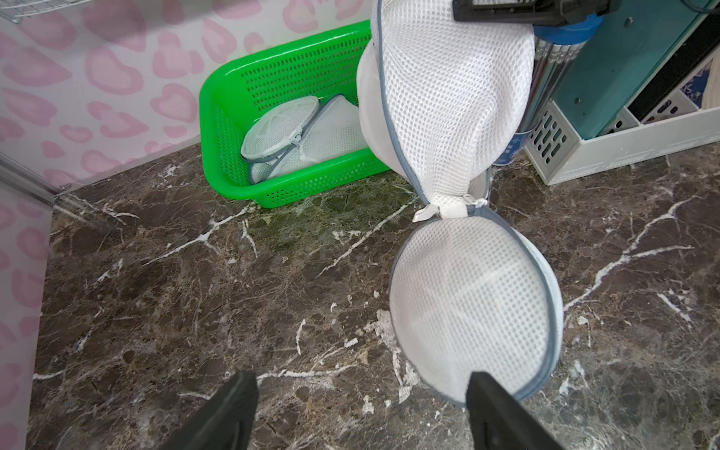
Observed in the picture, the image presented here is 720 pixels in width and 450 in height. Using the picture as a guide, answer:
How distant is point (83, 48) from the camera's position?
388 mm

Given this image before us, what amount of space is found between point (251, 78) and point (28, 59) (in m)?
0.279

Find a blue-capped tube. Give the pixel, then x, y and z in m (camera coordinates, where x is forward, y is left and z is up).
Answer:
(576,35), at (0.276, -0.213, 0.175)

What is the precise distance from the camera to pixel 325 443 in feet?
1.052

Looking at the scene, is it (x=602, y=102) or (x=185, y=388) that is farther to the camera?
(x=185, y=388)

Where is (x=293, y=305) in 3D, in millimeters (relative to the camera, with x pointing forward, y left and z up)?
(389, 94, -105)

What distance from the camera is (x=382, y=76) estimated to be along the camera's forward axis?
0.760 feet

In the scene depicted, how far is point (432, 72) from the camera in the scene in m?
0.229

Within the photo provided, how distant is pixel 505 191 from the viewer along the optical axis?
433 mm

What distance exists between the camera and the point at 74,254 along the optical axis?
458mm

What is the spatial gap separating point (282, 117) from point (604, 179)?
0.510 m

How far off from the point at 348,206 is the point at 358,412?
0.264m

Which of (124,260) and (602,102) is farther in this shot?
(124,260)

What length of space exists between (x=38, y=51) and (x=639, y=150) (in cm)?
83.8

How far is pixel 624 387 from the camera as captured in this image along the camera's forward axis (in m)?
0.318

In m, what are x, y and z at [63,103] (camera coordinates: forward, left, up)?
(0.426, 0.451, 0.173)

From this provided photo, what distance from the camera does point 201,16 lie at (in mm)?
412

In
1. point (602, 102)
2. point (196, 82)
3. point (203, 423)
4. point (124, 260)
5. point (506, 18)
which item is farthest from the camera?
point (196, 82)
